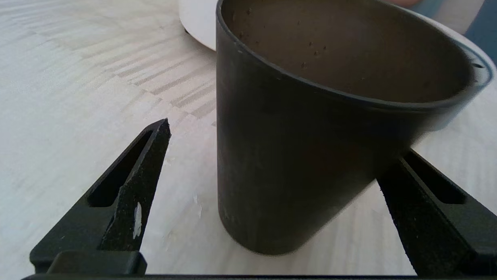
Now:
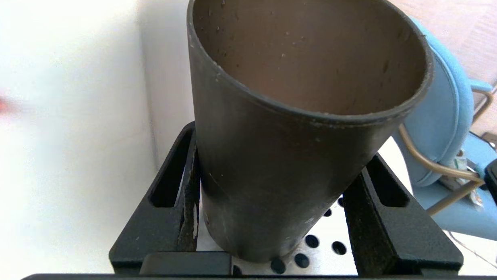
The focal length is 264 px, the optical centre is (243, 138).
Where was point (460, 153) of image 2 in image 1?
out of view
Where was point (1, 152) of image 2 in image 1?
out of view
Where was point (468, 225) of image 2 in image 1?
out of view
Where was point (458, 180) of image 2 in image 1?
out of view
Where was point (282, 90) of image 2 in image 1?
out of view
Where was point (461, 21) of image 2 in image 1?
out of view
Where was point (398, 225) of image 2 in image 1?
on the gripper
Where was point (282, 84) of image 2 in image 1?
out of view
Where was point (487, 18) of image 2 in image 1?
out of view
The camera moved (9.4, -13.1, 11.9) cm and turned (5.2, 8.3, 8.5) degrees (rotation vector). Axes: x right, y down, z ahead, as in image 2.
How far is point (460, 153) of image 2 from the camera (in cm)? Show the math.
Match in image 1: out of view, so can't triangulate
Estimated depth ≈ 59.2 cm
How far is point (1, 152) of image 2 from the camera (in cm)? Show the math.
Match in image 1: out of view, so can't triangulate
Estimated depth ≈ 7.2 cm
